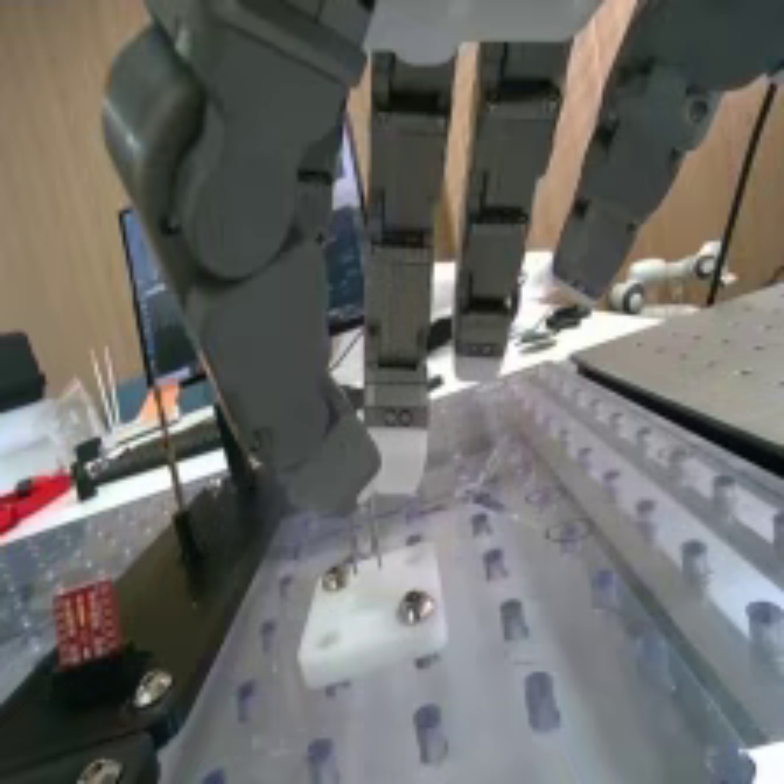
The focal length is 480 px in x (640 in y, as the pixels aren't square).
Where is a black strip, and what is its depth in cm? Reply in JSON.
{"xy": [197, 635], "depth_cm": 14.8}
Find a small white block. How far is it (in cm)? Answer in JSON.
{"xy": [372, 635], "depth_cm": 12.4}
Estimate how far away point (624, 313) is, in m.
2.292
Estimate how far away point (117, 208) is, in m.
2.637
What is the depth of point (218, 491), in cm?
28.7
